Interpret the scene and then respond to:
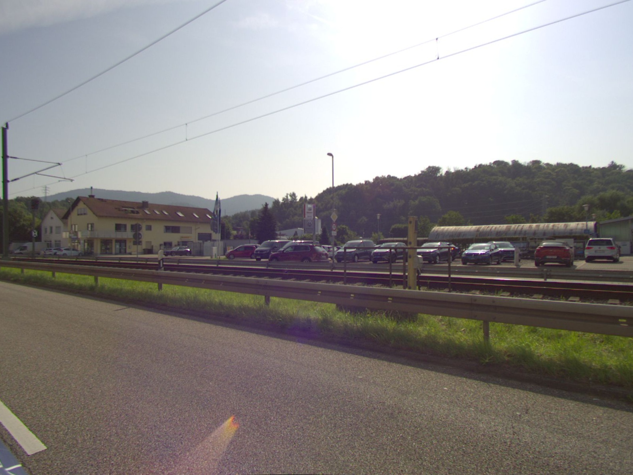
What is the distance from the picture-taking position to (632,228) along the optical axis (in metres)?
49.2

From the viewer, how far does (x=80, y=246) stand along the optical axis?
65.9 m

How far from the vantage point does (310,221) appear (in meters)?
34.6

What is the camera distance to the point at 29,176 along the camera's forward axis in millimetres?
27235

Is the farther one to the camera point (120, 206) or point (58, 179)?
point (120, 206)

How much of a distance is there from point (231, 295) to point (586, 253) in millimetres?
27569

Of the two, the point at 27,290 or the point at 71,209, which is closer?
the point at 27,290

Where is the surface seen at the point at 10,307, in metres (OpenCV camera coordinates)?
(-7.63, 1.70, 9.44)

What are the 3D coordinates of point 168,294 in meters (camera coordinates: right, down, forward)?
(-3.59, 1.35, 9.37)

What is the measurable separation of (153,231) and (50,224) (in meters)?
24.1

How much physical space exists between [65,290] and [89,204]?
61909 millimetres

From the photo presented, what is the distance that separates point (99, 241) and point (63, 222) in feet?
57.3

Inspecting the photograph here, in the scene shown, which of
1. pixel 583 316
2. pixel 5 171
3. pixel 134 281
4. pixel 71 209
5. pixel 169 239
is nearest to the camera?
pixel 583 316

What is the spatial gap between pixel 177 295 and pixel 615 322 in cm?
801

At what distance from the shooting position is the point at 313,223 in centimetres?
3490

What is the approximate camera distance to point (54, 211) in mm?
76816

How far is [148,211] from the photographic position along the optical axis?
74.1m

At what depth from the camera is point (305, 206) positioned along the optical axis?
34.1m

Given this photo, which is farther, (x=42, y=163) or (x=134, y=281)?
(x=42, y=163)

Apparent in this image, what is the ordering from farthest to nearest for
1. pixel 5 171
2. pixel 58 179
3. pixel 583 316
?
pixel 58 179 > pixel 5 171 > pixel 583 316

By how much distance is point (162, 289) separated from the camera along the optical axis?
11175 millimetres

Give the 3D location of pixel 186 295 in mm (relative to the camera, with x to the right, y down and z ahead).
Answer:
(-3404, 1458, 10132)

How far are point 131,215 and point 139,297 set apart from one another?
6954 cm
